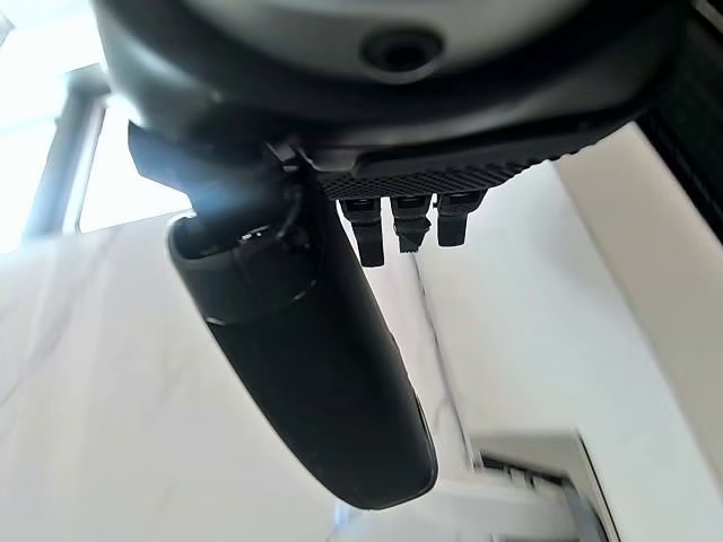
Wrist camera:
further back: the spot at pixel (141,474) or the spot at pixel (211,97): The spot at pixel (141,474)
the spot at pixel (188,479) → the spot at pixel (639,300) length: 28.1 inches
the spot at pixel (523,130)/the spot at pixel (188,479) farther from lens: The spot at pixel (188,479)
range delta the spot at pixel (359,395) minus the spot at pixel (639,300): -2.9 inches
